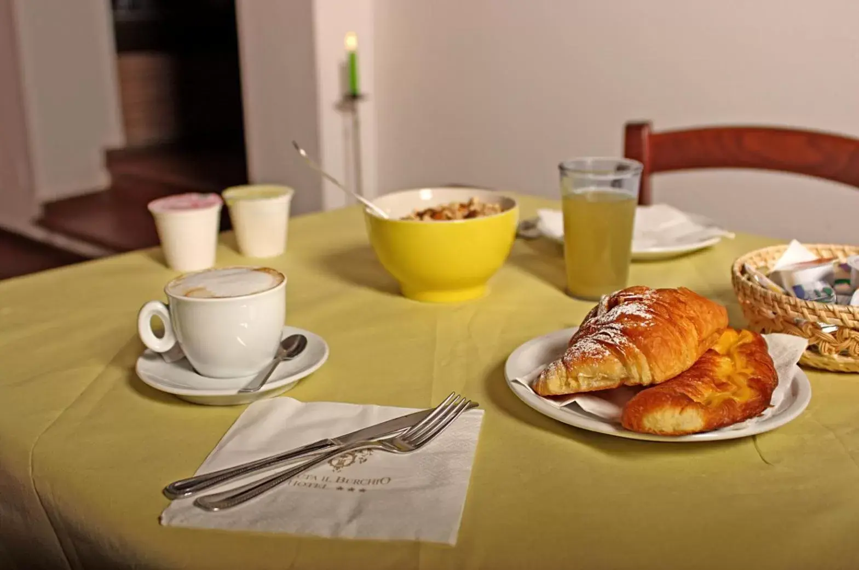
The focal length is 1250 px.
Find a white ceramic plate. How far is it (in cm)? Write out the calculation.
Pixel: (599, 425)
Endpoints: (504, 373), (798, 414)
Size in pixels = √((798 - 504)² + (414 - 373)²) = 297 px
True size ≈ 19.5 cm
Distance from the camera = focal length · true size / size in pixels = 1250 · 19.5 / 297 = 82.1 cm
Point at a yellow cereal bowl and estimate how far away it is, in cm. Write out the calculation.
Pixel: (442, 242)
Endpoints: (371, 242), (512, 244)
Size in pixels = √((512 - 371)² + (244 - 242)²) = 141 px
True size ≈ 12.0 cm
Distance from the camera = focal length · true size / size in pixels = 1250 · 12.0 / 141 = 106.4 cm
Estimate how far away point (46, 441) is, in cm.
81.1
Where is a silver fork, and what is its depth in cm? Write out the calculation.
Pixel: (382, 443)
Endpoints: (202, 507), (475, 407)
Size in pixels = √((475 - 202)² + (507 - 407)²) = 291 px
True size ≈ 18.4 cm
Distance from the camera = focal length · true size / size in pixels = 1250 · 18.4 / 291 = 79.0 cm
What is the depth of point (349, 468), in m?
0.764
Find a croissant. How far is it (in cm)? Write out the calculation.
Pixel: (635, 341)
Endpoints: (534, 384), (722, 307)
Size in pixels = √((722 - 534)² + (384 - 307)²) = 203 px
True size ≈ 13.4 cm
Distance from the camera = focal length · true size / size in pixels = 1250 · 13.4 / 203 = 82.5 cm
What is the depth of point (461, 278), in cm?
105.9
